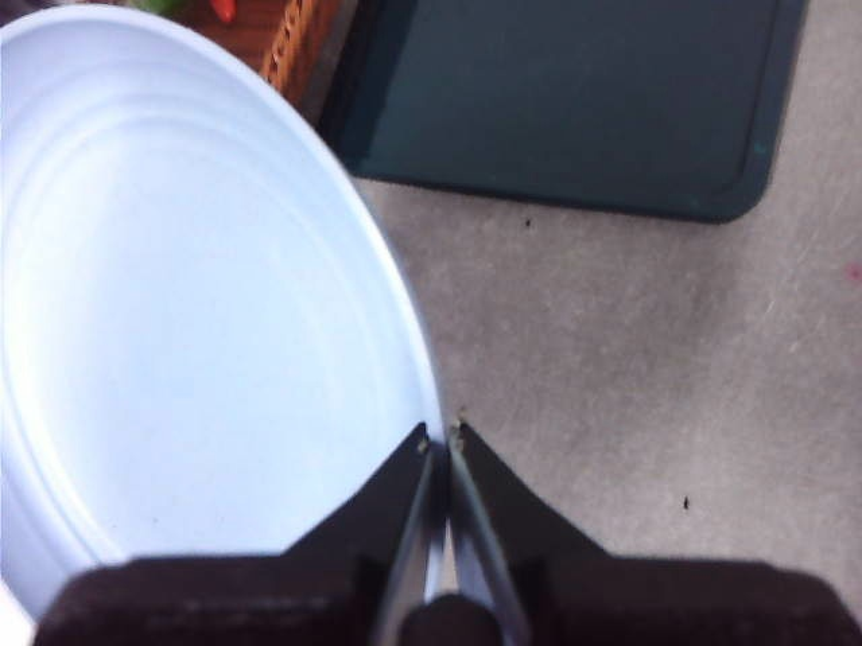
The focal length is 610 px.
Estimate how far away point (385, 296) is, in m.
0.145
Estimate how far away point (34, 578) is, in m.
0.200
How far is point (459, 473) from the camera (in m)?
0.107
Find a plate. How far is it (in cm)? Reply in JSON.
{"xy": [177, 310], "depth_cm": 17.7}
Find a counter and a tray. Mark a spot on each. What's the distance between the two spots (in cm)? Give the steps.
Counter: at (647, 390), depth ~ 30.2 cm
Tray: at (566, 101), depth ~ 35.0 cm
Gap in the image plane ~ 16.4 cm
Depth gap = 35.0 - 30.2 = 4.8 cm
Distance = sqrt(gap in the image plane**2 + depth gap**2) = sqrt(16.4**2 + 4.8**2) = 17.1 cm
